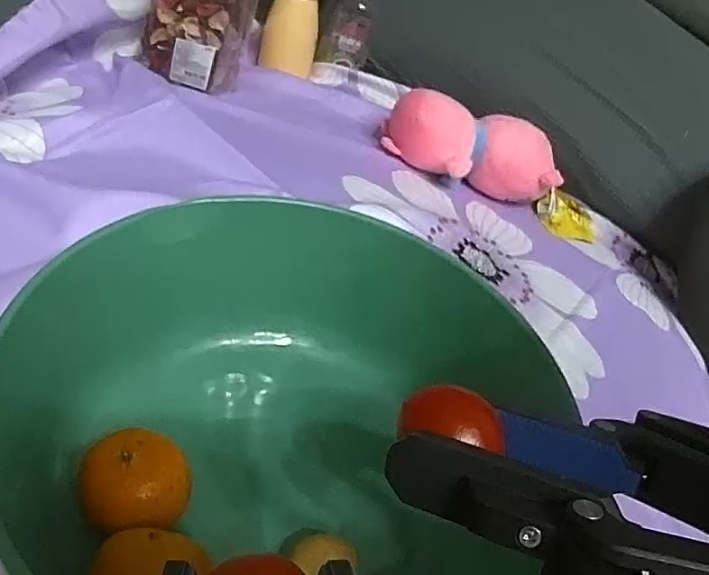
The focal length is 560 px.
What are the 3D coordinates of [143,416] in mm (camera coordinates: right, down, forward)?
(-88, 53, 217)

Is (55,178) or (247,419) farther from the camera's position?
(55,178)

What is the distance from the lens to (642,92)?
0.60 meters

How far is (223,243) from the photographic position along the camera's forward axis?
0.784ft

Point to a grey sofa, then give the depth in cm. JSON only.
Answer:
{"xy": [579, 24], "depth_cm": 63.1}

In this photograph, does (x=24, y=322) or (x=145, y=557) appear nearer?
(x=145, y=557)

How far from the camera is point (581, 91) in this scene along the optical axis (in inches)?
24.27

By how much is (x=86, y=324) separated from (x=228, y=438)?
0.256 feet

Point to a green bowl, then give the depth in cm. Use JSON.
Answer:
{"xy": [337, 266], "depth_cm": 25.5}

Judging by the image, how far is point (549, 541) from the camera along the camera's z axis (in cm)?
9.9

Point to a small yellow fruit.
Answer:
(317, 552)

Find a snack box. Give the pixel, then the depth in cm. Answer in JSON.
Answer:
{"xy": [190, 27], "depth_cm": 50.4}

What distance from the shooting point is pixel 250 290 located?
9.97 inches

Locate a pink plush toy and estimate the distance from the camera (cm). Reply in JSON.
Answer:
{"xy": [472, 141], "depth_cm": 52.6}

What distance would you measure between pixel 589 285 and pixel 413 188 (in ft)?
0.61

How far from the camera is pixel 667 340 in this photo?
19.50 inches

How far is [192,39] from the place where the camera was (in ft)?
1.67

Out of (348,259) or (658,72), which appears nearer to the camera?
(348,259)

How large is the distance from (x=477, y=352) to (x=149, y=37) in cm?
48.6

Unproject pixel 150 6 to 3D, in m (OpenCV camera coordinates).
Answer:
(-0.194, -0.311, 0.511)

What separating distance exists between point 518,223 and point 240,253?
37.6 cm

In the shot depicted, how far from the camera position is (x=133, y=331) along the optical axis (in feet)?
0.73
